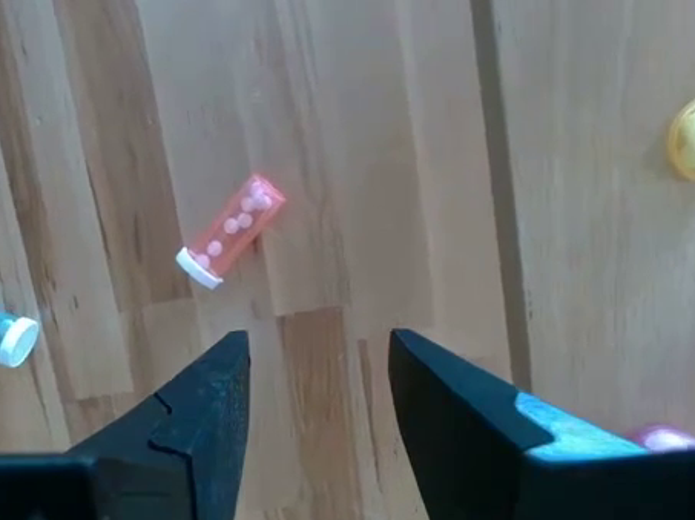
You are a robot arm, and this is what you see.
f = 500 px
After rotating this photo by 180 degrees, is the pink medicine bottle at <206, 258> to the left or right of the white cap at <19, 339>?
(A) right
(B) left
(B)
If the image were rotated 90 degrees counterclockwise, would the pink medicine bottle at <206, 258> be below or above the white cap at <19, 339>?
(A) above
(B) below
(A)
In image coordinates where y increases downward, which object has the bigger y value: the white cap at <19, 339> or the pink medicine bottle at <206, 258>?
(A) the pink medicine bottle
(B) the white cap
(B)
